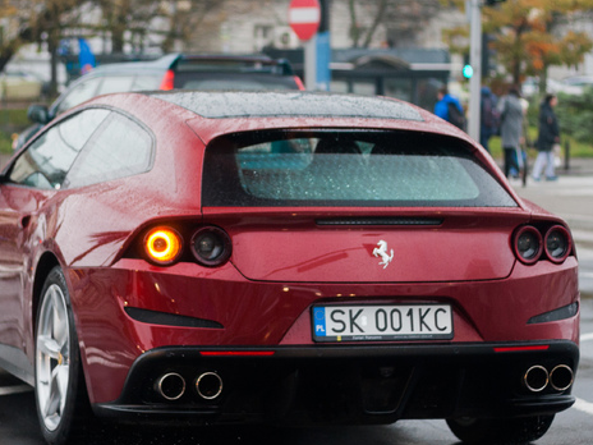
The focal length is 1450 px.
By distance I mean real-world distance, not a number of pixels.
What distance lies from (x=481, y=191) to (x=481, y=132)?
21.6m

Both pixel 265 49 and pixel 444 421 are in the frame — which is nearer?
pixel 444 421

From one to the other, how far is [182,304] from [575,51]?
1433 inches

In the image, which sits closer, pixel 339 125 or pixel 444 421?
pixel 339 125

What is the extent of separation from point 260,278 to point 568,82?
60.8m

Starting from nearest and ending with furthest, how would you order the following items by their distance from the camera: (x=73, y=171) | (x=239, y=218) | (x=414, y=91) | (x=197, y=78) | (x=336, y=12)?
(x=239, y=218) → (x=73, y=171) → (x=197, y=78) → (x=414, y=91) → (x=336, y=12)

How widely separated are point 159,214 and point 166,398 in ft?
2.08

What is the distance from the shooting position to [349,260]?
16.4 feet

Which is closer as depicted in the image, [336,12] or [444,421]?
[444,421]

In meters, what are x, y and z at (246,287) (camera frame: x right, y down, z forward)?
(-0.17, 0.22, 4.91)

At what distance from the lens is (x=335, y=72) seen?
3287 cm

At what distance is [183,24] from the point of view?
40117 mm

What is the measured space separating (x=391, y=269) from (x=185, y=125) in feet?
3.22

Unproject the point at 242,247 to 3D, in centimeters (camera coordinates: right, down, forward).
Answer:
(-19, 9, 497)

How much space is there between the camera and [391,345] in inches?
195

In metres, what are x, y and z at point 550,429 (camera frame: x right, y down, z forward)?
(1.10, 0.89, 6.30)

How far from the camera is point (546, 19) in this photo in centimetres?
4007

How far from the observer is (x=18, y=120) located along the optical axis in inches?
1715

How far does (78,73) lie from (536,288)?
1409 inches

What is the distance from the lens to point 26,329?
19.8ft

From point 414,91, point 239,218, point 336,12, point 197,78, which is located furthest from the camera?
point 336,12

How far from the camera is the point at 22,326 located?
20.1ft

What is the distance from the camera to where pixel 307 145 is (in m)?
5.71
